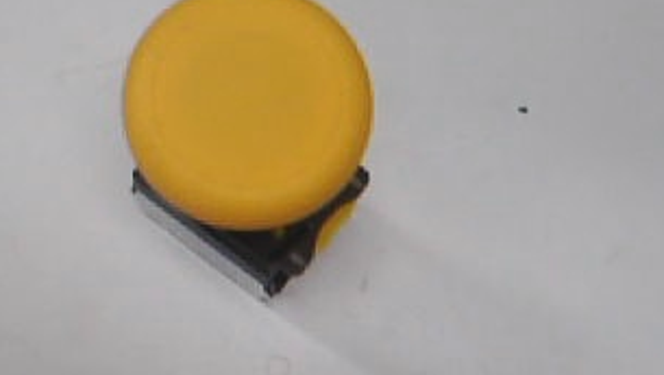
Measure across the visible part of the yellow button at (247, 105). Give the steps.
True size: about 3.7 cm
Opposite edges: (125, 105), (371, 105)
Apparent size = 371 - 125 = 246 px
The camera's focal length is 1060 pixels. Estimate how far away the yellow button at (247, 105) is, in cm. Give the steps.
Depth = focal length * true size / apparent size = 1060 * 3.7 / 246 = 15.9 cm
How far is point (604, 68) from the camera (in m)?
0.247
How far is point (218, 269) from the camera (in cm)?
22.8
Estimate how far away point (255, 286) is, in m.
0.216
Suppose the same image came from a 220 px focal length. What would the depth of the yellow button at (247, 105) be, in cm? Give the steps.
Depth = focal length * true size / apparent size = 220 * 3.7 / 246 = 3.3 cm
